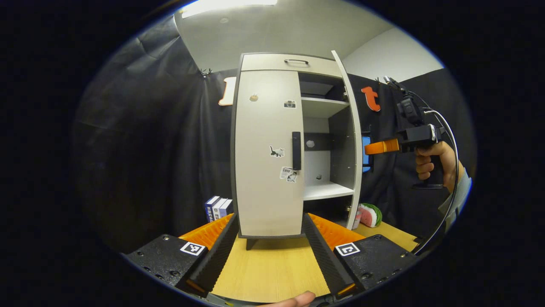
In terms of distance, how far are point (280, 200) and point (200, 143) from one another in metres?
0.78

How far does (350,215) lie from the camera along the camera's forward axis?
47.5cm

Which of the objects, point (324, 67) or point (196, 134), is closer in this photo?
point (324, 67)

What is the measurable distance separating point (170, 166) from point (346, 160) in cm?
92.3

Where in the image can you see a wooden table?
(268, 268)

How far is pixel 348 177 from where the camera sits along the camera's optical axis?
56.9cm

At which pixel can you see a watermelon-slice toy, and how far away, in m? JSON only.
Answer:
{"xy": [370, 214], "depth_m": 0.551}

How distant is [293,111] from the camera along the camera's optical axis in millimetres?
484

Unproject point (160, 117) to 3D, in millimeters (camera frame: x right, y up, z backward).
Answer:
(-543, 212, -474)

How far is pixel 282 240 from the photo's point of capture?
0.60 meters

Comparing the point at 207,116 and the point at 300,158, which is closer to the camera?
the point at 300,158

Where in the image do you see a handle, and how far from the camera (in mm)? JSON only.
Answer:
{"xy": [297, 60], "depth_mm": 485}

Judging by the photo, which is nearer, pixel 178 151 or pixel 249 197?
pixel 249 197

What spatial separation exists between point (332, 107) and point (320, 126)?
19.8 cm

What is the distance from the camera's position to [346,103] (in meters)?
0.52

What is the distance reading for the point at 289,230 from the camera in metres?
0.49

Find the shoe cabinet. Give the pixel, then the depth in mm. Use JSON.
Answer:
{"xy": [272, 64], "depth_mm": 486}

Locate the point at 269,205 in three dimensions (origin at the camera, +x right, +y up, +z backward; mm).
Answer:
(-8, -214, -483)

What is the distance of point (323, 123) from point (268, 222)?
0.68m

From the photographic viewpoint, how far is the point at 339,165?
2.186 ft

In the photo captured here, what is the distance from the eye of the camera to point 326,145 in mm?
769
